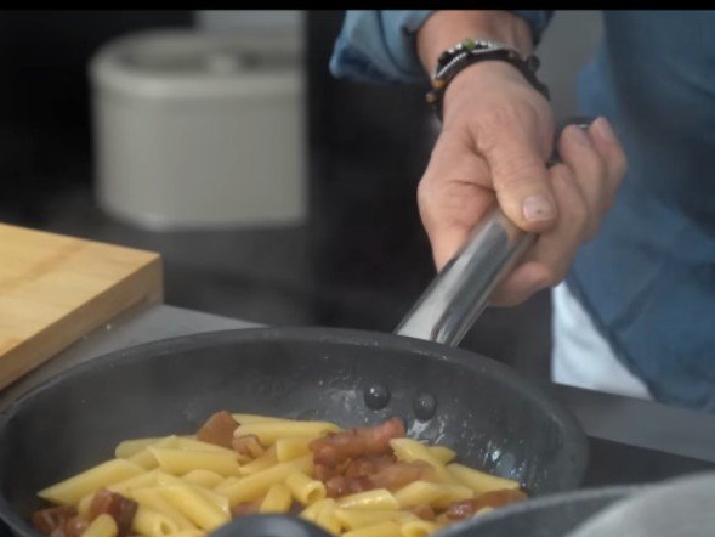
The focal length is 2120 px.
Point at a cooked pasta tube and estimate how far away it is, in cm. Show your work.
Pixel: (90, 481)
Edge pixels: (40, 497), (136, 464)
Apparent size = √((136 − 40)² + (497 − 464)²) = 102 px
Real size ≈ 4.5 cm
Distance from the camera = focal length × real size / apparent size = 2120 × 4.5 / 102 = 93.5 cm
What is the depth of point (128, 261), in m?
1.118
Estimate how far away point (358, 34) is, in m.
1.224
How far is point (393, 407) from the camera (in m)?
0.984
